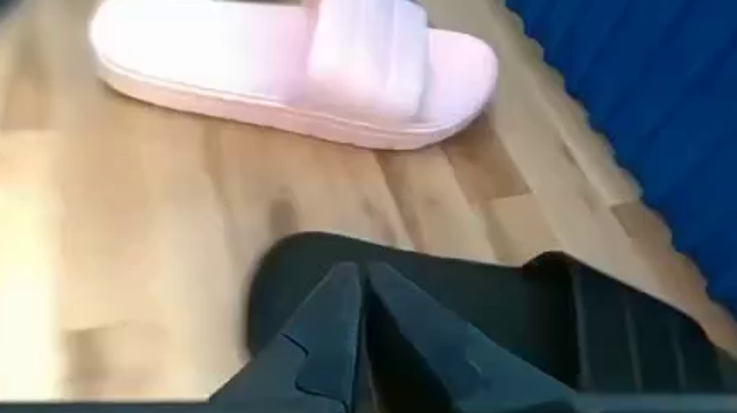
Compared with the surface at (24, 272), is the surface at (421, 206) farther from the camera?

Yes.

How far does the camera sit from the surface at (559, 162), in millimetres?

372 mm.

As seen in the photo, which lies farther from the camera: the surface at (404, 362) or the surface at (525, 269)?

The surface at (525, 269).

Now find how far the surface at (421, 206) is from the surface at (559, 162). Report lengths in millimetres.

105 mm.

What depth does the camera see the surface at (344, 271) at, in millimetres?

103 mm.

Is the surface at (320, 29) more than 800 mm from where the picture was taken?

No.

